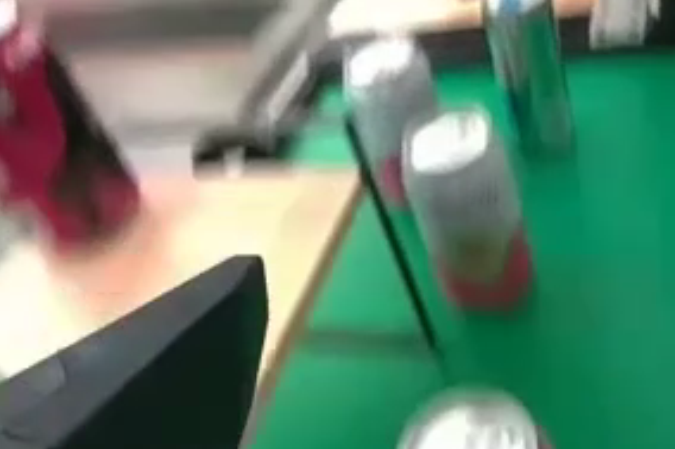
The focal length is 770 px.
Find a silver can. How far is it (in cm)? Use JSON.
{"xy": [462, 186], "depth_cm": 44.1}
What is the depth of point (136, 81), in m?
2.873
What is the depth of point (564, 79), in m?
0.595
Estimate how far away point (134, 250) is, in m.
0.399
